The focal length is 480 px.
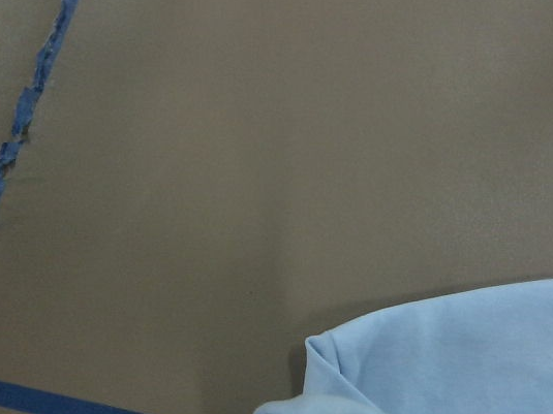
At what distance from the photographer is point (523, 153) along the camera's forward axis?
256 millimetres

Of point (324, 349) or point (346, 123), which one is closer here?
point (324, 349)

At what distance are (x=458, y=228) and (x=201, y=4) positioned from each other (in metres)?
0.185

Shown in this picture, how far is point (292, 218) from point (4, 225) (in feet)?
0.456

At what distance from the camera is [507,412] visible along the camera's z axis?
0.209 meters

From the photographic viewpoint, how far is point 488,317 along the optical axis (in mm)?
224

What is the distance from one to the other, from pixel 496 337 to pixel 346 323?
0.069 m

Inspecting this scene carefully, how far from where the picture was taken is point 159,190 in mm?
237

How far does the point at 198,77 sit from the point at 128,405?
6.52 inches

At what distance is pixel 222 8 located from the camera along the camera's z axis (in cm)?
27.3

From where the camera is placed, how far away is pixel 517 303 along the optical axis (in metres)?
0.227

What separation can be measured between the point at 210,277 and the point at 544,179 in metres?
0.177

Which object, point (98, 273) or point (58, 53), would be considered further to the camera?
point (58, 53)

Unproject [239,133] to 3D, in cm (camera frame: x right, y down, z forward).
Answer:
(-1.9, -3.8, 24.9)

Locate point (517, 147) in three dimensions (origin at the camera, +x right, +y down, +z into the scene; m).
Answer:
(0.126, -0.031, 0.256)

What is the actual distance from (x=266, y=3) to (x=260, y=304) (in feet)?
0.556

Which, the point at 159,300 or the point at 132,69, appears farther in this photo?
the point at 132,69

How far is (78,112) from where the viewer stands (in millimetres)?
248

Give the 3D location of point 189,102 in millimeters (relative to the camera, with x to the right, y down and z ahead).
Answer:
(-46, -55, 253)

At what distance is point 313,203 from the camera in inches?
9.44

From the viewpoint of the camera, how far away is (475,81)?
26.7 centimetres
